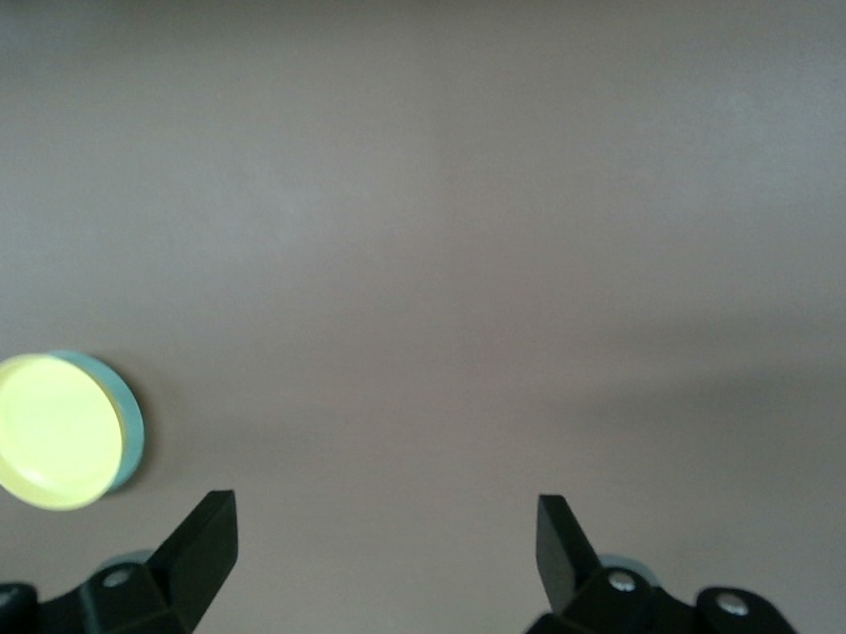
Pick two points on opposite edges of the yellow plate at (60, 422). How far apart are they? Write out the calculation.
Real size: about 18.5 cm
Edge pixels: (61, 359), (61, 509)
Apparent size = 509 - 359 = 150 px
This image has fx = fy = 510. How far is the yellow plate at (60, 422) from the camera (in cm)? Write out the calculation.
Depth = focal length * real size / apparent size = 510 * 18.5 / 150 = 62.9 cm
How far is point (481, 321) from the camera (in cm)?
55.4
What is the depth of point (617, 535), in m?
0.572
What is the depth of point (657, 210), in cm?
51.7
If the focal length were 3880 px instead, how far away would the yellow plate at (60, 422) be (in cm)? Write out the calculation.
Depth = focal length * real size / apparent size = 3880 * 18.5 / 150 = 478.5 cm
